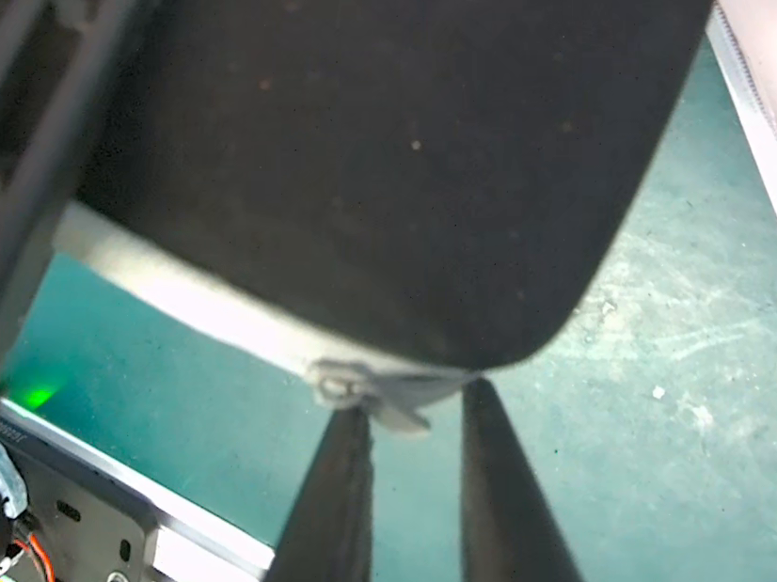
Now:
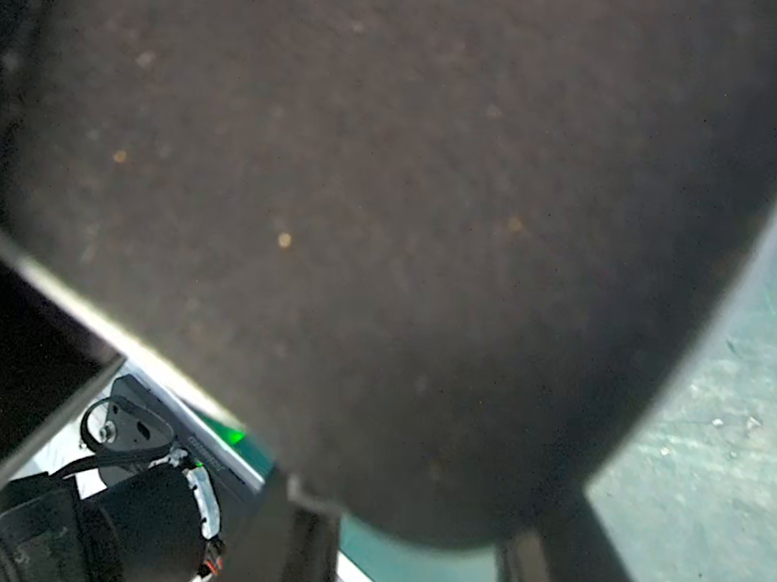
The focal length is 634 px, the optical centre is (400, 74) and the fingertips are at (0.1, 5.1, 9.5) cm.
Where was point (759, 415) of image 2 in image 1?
[614, 299]
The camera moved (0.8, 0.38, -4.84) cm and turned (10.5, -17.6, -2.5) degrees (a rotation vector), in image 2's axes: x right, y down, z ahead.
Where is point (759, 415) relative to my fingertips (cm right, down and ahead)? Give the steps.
In image 1: (614, 299)
Lens distortion: small
Corrected for the turn = (614, 299) rotated by (-10.5, 17.6, 2.5) degrees = (887, 517)
Shift in x = 887 - 759 = 128 px
Pixels from centre = 887 - 400 = 487 px
Depth = (focal length * move right - pixels from centre * move ahead) / shift = (634 * 0.8 - 487 * (-4.84)) / 128 = (507.2 - (-2357.08)) / 128 = 2864.28 / 128 = 22.4 cm
Right of the camera: about 12.7 cm
Down from the camera: about 11.3 cm
Offset = (right, down, depth) - fingertips = (12.7, 11.3, 22.4) - (0.1, 5.1, 9.5) = (12.6, 6.2, 12.9) cm
Between the fingers? no
